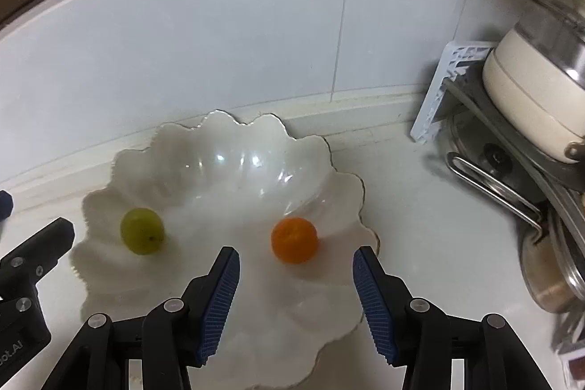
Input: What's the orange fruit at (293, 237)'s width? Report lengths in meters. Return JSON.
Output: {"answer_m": 0.044}
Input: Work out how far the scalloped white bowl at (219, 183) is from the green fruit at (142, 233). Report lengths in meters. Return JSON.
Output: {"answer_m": 0.109}
